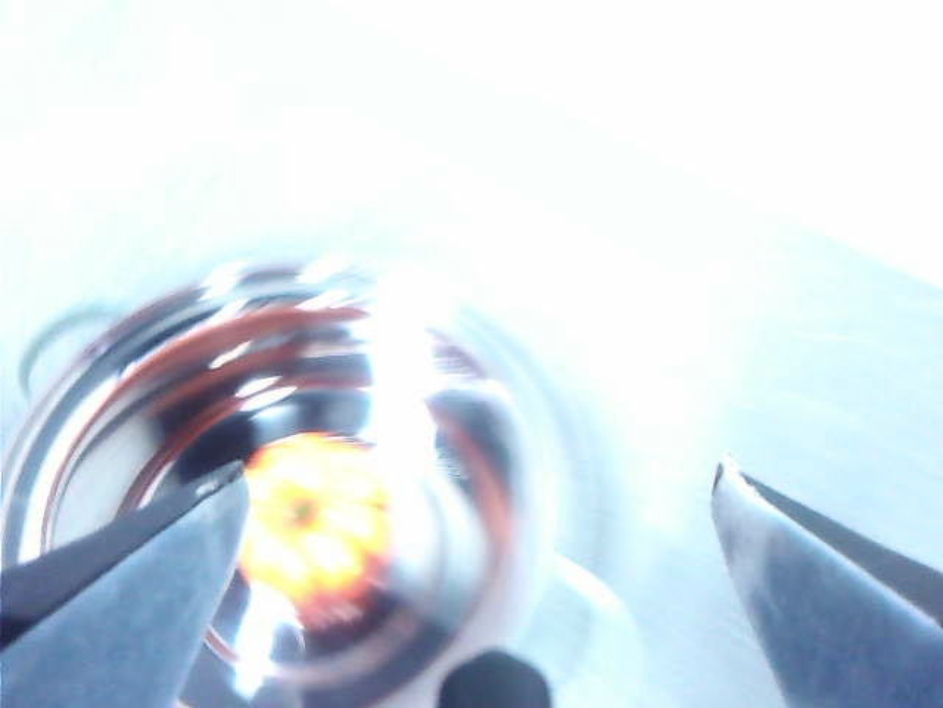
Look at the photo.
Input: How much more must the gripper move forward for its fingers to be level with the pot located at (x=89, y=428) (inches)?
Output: About 6.1 inches along the axis.
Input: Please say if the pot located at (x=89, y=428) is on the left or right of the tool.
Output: Should be left.
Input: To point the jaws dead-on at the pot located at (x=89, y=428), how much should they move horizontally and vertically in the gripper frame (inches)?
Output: Move 7.0 inches left and 2.7 inches down.
